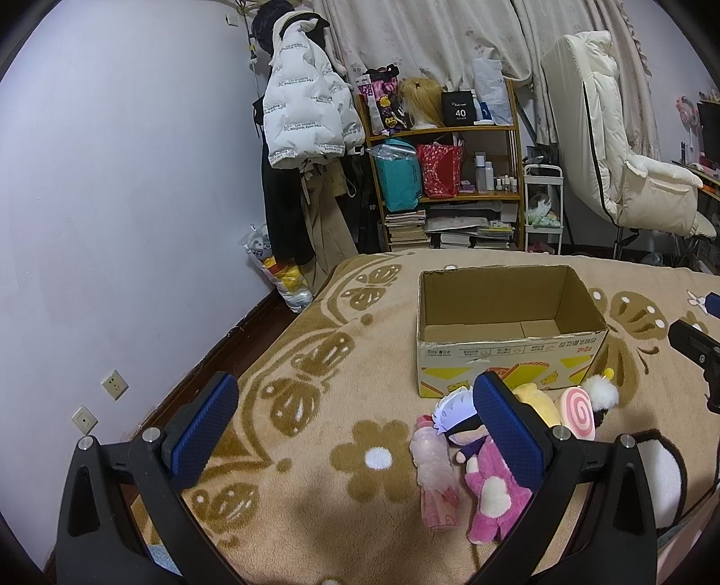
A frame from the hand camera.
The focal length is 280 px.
Query: Which of the spot at x=226, y=405 and the spot at x=524, y=287 is the camera farther from?
Result: The spot at x=524, y=287.
Query: Work out how far the spot at x=133, y=249 is from the camera's viewpoint. I need it in inches. Round it. Say it as you would aloud.
Result: Thirty inches.
Query: Depth estimate for the spot at x=335, y=82, please. I need it in inches. Round it. Say it as you would aloud.
Result: Thirty-six inches.
Query: Camera distance of the spot at x=372, y=515 (inches)? Round it. Say it as you would aloud.
Result: Nine inches.
Query: What's the distance from my viewpoint to the spot at x=304, y=90 (inches)? Round it. Say it as you would aloud.
Result: Thirty-two inches.
Query: i need the depth for the spot at x=204, y=176
I need it in inches. Round it. Say it as you would aloud.
Result: Forty inches.
